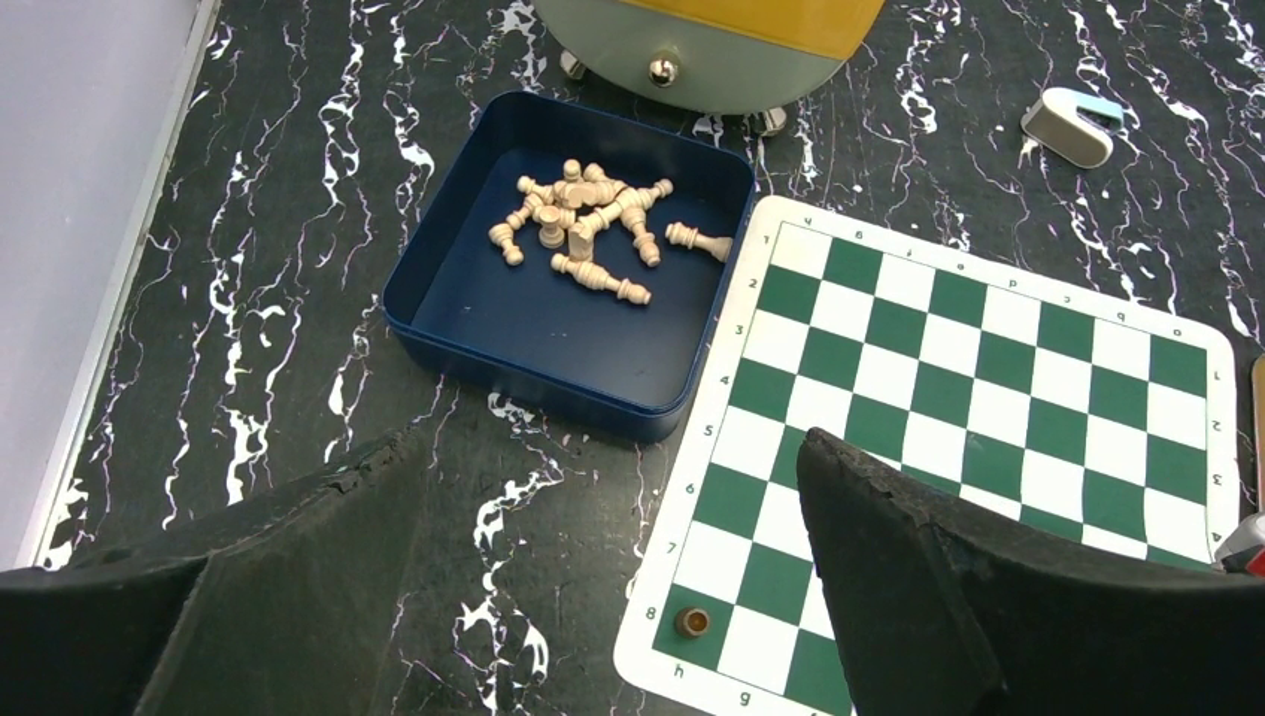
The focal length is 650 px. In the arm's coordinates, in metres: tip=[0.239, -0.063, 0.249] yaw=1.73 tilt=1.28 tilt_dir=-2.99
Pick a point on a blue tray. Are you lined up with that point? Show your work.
Blue tray: pixel (591, 357)
Where the gripper would land if it went straight down: (599, 557)
Error right in the image: about -0.008 m
Error up in the image: about 0.123 m
Image right, in the arm's axes = (cos(yaw), sin(yaw)) = (cos(1.73), sin(1.73)) = (-0.159, 0.987)
Image up, in the arm's axes = (-sin(yaw), cos(yaw)) = (-0.987, -0.159)
Move = error right * image right + error up * image up = -0.008 * (-0.159, 0.987) + 0.123 * (-0.987, -0.159) = (-0.120, -0.027) m
New position = tip + move = (0.239, -0.063) + (-0.120, -0.027) = (0.119, -0.090) m
Distance to move = sqrt((-0.120)^2 + (-0.027)^2) = 0.123 m
Lined up (within 0.02 m)? 0.123 >= 0.02, so no
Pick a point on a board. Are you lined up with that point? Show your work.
Board: pixel (1021, 387)
Where the gripper would land if it went straight down: (599, 557)
Error right in the image: about 0.270 m
Error up in the image: about 0.107 m
Image right, in the arm's axes = (cos(yaw), sin(yaw)) = (cos(1.73), sin(1.73)) = (-0.159, 0.987)
Image up, in the arm's axes = (-sin(yaw), cos(yaw)) = (-0.987, -0.159)
Move = error right * image right + error up * image up = 0.270 * (-0.159, 0.987) + 0.107 * (-0.987, -0.159) = (-0.149, 0.249) m
New position = tip + move = (0.239, -0.063) + (-0.149, 0.249) = (0.090, 0.186) m
Distance to move = sqrt((-0.149)^2 + 0.249^2) = 0.290 m
Lined up (within 0.02 m)? 0.290 >= 0.02, so no
